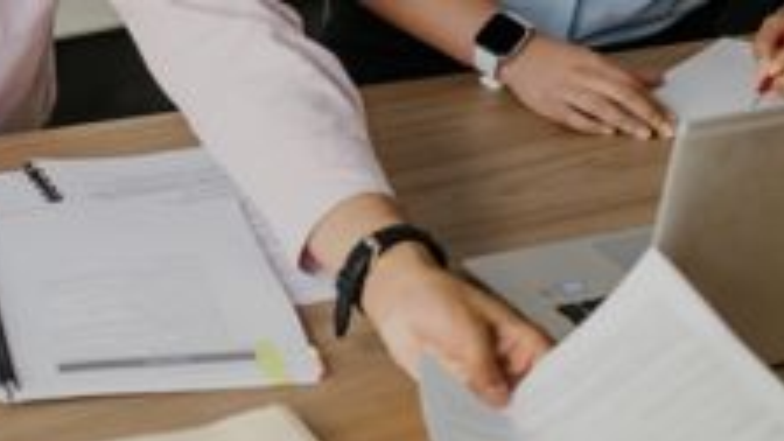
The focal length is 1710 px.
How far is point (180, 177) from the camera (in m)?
1.31
